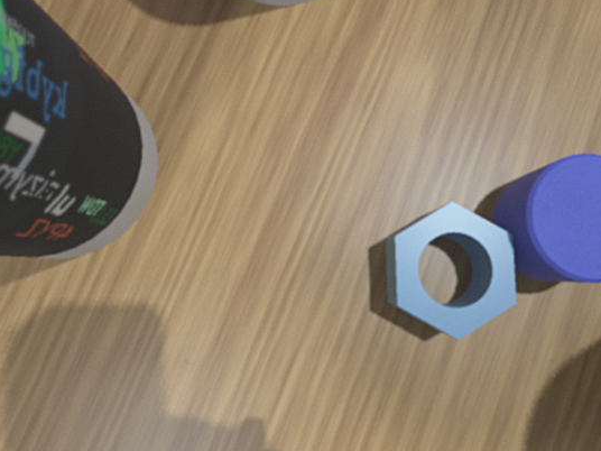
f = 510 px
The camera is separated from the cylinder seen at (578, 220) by 12.9 cm.
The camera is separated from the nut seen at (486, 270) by 14.2 cm.
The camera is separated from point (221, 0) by 16.2 cm.
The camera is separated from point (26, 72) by 8.3 cm.
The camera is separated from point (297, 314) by 15.3 cm.
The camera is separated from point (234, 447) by 15.0 cm.
